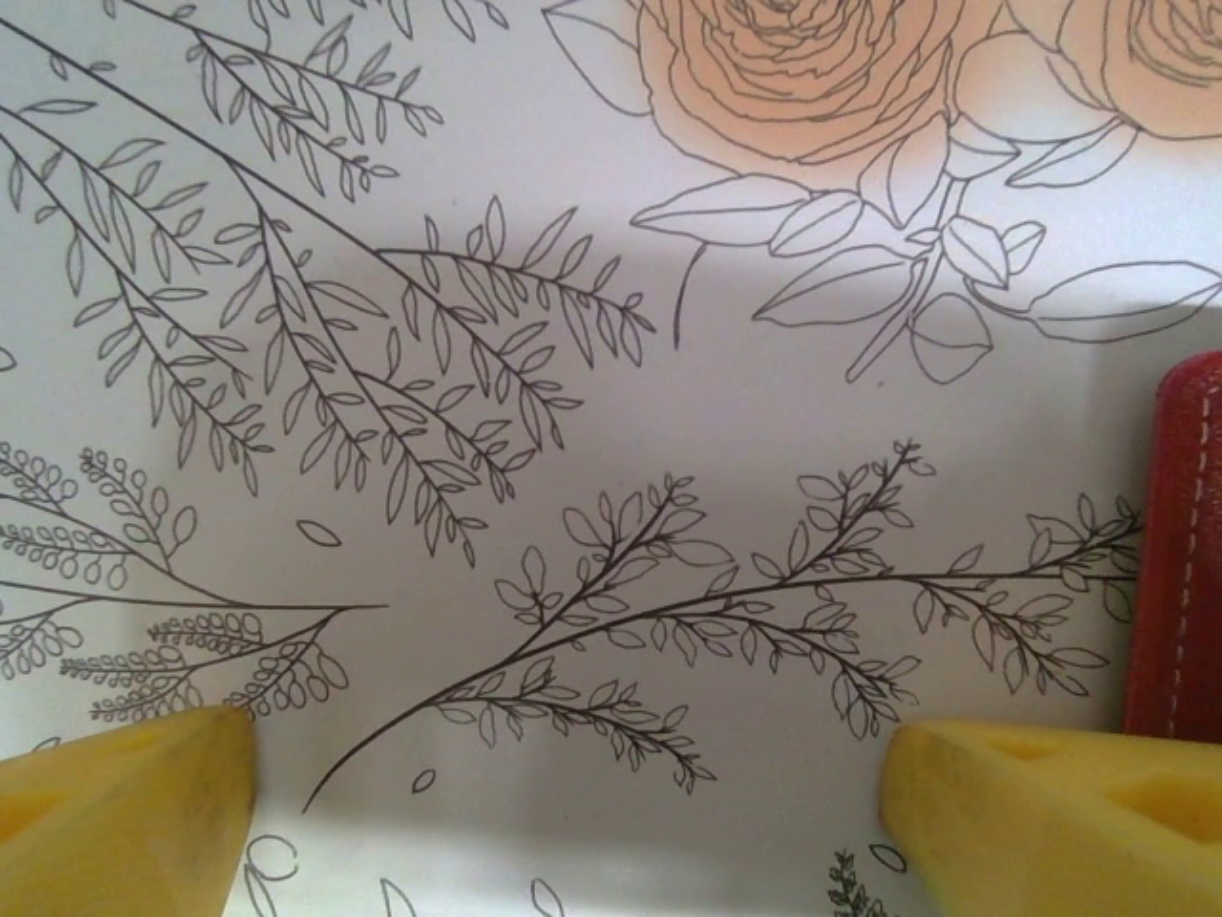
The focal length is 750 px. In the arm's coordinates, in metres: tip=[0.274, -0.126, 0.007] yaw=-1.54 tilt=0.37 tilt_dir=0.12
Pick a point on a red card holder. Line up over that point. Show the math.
Red card holder: at (1184, 554)
Going straight down, the gripper lands at: (631, 732)
Error right in the image ≈ 0.057 m
Error up in the image ≈ 0.025 m
Image right, in the arm's axes = (cos(yaw), sin(yaw)) = (cos(-1.54), sin(-1.54)) = (0.031, -1.000)
Image up, in the arm's axes = (-sin(yaw), cos(yaw)) = (1.000, 0.031)
Move = error right · image right + error up · image up = 0.057 · (0.031, -1.000) + 0.025 · (1.000, 0.031) = (0.027, -0.056) m
Target = tip + move = (0.274, -0.126) + (0.027, -0.056) = (0.301, -0.182) m
Length of the move = √(0.027² + (-0.056)²) = 0.062 m
Lined up to begin with (within 0.02 m)? 0.062 ≥ 0.02, so no
